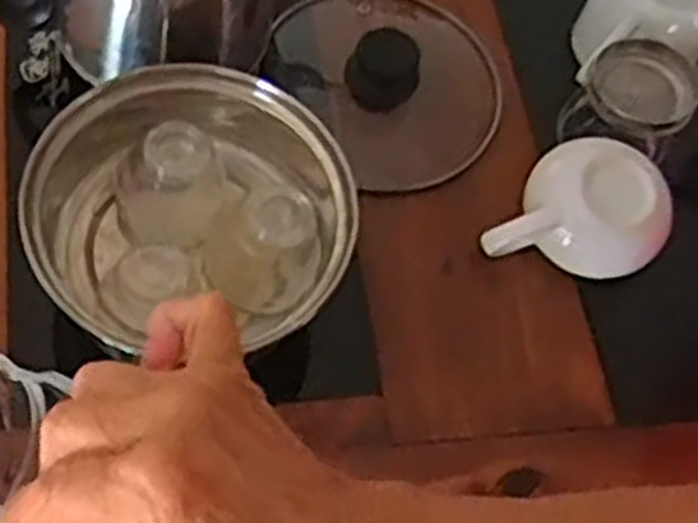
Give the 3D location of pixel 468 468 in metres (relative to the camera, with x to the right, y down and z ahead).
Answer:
(0.059, 0.107, 0.550)

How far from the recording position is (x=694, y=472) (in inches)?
22.48

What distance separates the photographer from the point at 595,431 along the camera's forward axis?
569 millimetres

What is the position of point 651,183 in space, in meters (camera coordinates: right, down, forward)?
(0.161, -0.044, 0.586)

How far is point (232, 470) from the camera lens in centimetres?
28.7

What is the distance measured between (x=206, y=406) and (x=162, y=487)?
30 mm

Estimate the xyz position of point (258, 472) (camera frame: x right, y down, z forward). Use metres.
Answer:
(-0.027, 0.060, 0.293)

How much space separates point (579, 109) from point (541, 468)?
0.736ft

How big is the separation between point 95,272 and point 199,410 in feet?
0.827

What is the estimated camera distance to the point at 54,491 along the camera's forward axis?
291mm

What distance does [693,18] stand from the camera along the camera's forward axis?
641 millimetres

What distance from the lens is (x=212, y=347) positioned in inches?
12.99

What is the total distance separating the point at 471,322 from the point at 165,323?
286 mm

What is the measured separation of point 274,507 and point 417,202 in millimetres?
342

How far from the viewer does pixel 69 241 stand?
533 millimetres

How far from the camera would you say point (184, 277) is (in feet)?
1.659

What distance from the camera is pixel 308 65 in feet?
2.228
